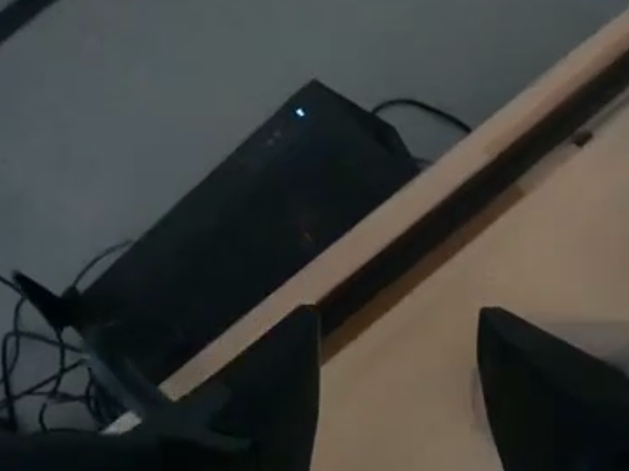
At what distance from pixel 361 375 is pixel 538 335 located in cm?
12.9

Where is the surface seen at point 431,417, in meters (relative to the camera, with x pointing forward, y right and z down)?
(0.206, 0.044, 0.067)

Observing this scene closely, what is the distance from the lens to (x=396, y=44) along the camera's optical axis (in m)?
1.221

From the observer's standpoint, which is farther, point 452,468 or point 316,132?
point 316,132

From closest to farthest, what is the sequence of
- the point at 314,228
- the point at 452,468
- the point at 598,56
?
the point at 452,468, the point at 598,56, the point at 314,228

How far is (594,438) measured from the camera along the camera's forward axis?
0.205 ft

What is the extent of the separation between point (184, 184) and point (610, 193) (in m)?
1.096

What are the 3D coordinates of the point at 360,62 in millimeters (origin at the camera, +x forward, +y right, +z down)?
(1223, 101, -375)

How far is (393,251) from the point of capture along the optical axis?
355 mm

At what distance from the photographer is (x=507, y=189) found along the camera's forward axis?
353 mm

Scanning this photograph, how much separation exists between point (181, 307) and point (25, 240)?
28.15 inches

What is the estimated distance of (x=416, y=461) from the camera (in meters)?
0.205

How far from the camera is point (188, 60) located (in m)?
1.256

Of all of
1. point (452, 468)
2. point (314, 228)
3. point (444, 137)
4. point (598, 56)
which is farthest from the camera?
point (444, 137)

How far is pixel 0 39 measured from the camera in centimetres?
130.8

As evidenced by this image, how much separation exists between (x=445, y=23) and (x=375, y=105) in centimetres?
24.1

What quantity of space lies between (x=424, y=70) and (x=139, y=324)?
32.34 inches

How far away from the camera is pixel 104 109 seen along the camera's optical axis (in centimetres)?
126.3

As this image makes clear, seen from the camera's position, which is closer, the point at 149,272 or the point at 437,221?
the point at 437,221

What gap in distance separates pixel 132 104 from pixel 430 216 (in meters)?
1.050

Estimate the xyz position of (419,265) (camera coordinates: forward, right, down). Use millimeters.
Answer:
(354, 67, 19)

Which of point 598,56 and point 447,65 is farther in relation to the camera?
point 447,65

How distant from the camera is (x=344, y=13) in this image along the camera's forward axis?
4.060 feet
